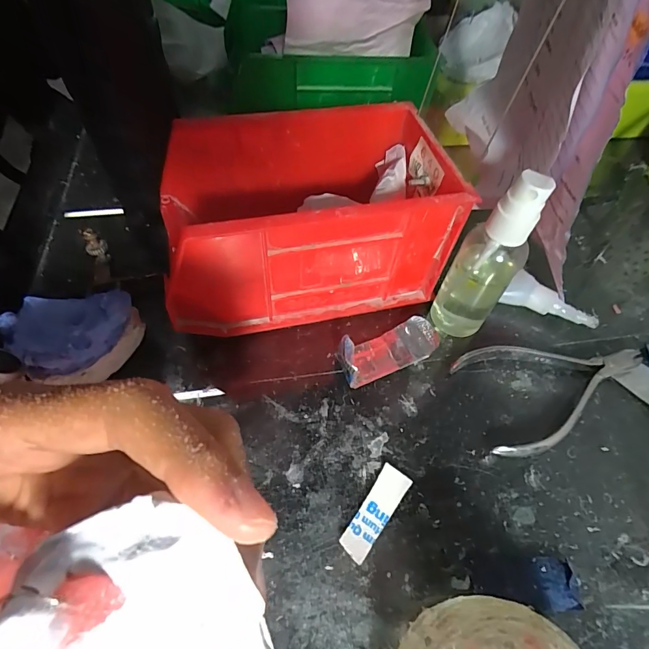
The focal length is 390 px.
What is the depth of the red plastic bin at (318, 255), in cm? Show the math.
Edge pixels: (160, 202), (477, 202)
Real size across the view: about 20.1 cm
Size in pixels = 477 - 160 = 317 px
Depth = focal length * real size / size in pixels = 390 * 20.1 / 317 = 24.7 cm
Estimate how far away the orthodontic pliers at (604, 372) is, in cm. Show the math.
Edge pixels: (453, 363), (642, 363)
Real size across the view: about 11.5 cm
Size in pixels = 642 - 453 = 189 px
Depth = focal length * real size / size in pixels = 390 * 11.5 / 189 = 23.7 cm
